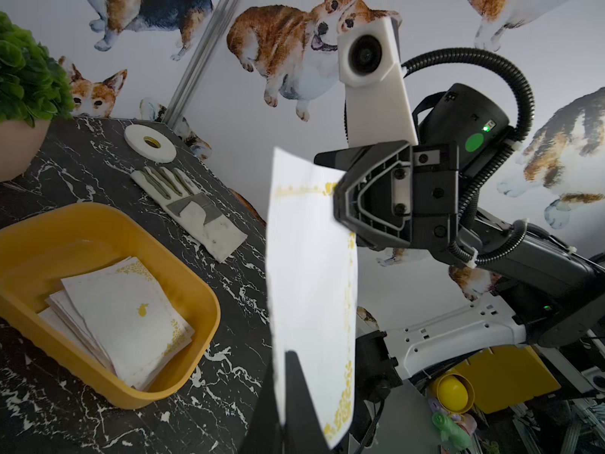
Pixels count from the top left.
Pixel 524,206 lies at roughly sixty centimetres from the camera.
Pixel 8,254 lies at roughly twenty-five centimetres from the camera.
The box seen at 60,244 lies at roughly thirty-one centimetres from the camera.
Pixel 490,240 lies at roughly twenty-eight centimetres from the camera.
